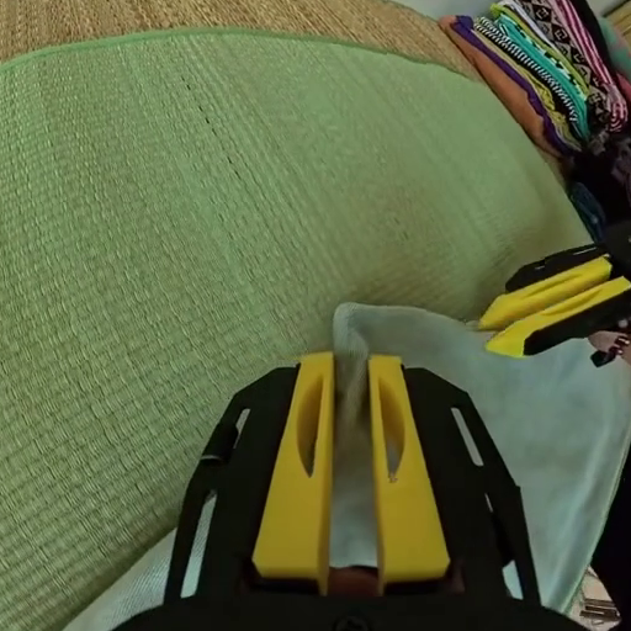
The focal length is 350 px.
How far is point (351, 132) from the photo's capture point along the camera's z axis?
0.343 m

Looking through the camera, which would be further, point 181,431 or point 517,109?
point 517,109

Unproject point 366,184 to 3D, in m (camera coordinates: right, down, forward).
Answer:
(0.046, -0.126, 0.321)

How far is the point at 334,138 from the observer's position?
326 millimetres

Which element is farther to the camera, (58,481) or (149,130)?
(149,130)

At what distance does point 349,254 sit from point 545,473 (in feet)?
0.959

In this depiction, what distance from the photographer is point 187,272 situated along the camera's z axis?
215 mm

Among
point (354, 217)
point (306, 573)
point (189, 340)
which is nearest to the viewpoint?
point (306, 573)

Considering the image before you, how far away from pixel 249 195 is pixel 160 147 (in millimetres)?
80

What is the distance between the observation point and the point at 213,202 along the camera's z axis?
242 millimetres

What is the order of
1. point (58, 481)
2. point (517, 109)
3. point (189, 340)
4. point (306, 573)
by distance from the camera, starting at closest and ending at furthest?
point (306, 573)
point (58, 481)
point (189, 340)
point (517, 109)

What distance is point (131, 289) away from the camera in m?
0.195

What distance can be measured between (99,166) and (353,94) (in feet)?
0.977

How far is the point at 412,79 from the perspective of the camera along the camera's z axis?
0.474 meters

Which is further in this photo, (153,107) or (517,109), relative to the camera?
(517,109)

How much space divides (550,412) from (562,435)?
1.49 inches

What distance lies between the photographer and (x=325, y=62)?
0.382m

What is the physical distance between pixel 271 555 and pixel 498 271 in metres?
0.399

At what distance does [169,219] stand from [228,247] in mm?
45

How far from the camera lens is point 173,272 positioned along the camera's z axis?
0.691 ft

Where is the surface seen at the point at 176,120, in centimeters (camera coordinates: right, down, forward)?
(-11.5, -16.2, 25.3)

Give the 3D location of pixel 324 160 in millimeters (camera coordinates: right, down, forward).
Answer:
(6, -143, 307)

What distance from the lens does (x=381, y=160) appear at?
0.345 meters
